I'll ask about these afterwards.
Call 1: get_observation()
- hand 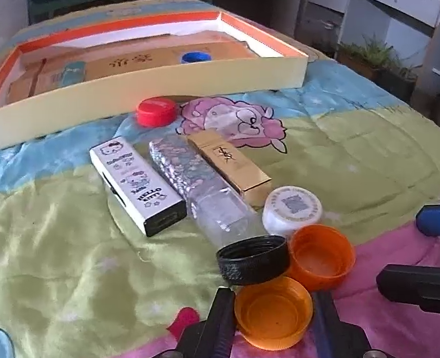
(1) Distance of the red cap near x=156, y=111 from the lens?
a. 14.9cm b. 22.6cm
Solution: b
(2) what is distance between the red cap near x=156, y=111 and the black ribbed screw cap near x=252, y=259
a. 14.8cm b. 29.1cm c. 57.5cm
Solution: a
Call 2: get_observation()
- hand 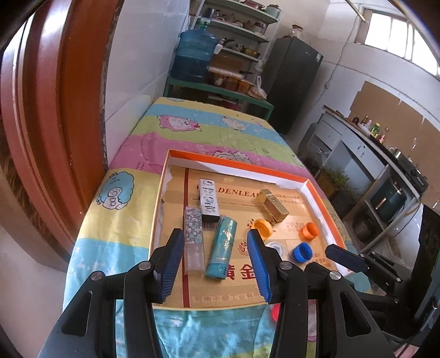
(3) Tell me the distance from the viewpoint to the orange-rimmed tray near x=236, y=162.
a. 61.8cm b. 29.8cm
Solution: b
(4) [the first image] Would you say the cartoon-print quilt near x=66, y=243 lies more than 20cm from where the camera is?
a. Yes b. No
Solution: b
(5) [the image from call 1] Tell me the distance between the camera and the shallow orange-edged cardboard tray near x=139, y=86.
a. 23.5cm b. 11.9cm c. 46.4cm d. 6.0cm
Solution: a
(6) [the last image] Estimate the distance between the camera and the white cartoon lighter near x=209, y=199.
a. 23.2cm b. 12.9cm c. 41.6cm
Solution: a
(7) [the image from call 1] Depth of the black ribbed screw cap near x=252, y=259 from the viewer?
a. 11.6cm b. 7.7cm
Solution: a
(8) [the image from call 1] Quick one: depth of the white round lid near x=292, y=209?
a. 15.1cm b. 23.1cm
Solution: a
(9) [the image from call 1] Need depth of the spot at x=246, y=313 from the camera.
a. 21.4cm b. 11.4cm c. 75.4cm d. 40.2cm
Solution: b
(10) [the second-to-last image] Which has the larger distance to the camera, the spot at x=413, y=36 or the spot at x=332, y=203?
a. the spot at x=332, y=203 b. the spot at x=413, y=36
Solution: b
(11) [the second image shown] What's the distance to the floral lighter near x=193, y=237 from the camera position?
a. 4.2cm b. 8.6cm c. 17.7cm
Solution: c
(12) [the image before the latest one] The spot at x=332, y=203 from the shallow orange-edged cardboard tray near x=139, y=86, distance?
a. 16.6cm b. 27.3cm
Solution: a
